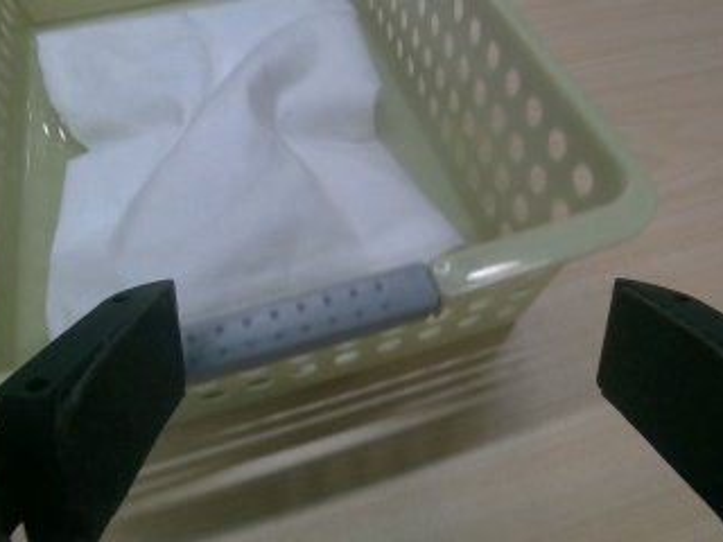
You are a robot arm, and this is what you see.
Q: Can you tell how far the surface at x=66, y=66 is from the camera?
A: Roughly 22.9 cm
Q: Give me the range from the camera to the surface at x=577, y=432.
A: Roughly 17.9 cm
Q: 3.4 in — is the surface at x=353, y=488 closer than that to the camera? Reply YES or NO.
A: NO
